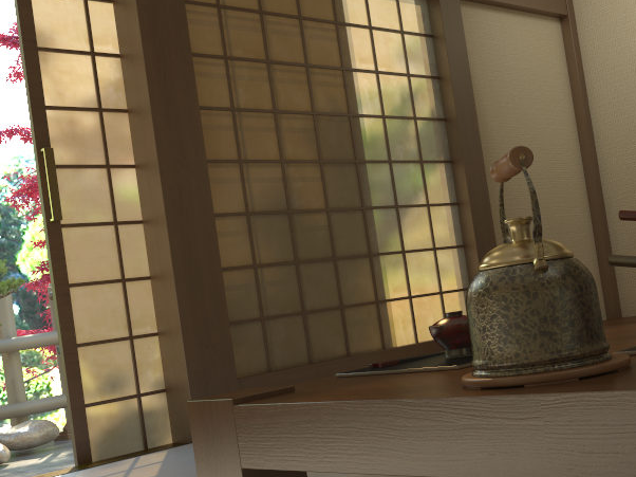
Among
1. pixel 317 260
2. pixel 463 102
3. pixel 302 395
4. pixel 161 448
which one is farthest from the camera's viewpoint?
pixel 463 102

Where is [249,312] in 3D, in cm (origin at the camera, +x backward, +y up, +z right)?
(-436, -34, -32)

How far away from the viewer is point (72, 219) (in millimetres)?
3974

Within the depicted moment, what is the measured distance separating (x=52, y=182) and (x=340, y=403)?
9.39 feet

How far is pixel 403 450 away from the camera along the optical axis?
1.20 metres

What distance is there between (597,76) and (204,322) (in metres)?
3.59

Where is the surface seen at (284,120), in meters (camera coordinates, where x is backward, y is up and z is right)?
(-4.68, 0.59, -0.16)

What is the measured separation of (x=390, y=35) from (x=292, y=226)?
4.57 feet

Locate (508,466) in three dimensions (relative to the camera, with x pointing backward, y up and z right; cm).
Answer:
(-107, -26, 22)

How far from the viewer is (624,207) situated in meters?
6.22

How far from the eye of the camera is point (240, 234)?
4.40m

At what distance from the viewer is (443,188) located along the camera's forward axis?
5.40m

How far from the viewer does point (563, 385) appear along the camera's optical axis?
108cm

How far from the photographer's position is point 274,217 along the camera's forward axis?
454 cm

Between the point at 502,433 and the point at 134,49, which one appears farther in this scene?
the point at 134,49

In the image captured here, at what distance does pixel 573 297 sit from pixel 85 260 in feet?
10.2

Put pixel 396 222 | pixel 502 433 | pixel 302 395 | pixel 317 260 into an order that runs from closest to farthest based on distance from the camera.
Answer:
pixel 502 433 → pixel 302 395 → pixel 317 260 → pixel 396 222

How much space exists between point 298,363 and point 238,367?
0.35 meters

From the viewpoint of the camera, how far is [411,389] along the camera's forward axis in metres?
1.30

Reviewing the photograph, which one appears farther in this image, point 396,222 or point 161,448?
point 396,222

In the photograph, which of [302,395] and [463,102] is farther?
[463,102]

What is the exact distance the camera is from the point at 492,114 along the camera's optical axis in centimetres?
578

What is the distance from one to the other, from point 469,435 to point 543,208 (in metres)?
5.05
